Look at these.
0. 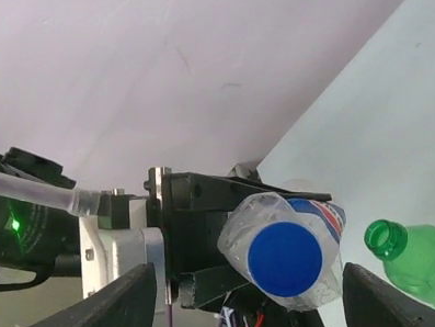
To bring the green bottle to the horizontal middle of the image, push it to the left.
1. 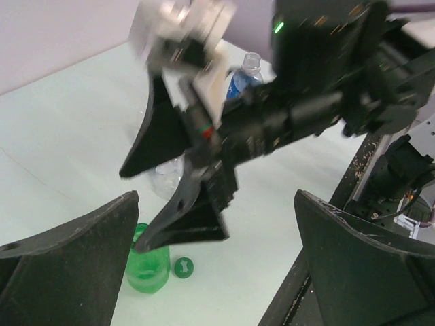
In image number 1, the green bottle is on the left.
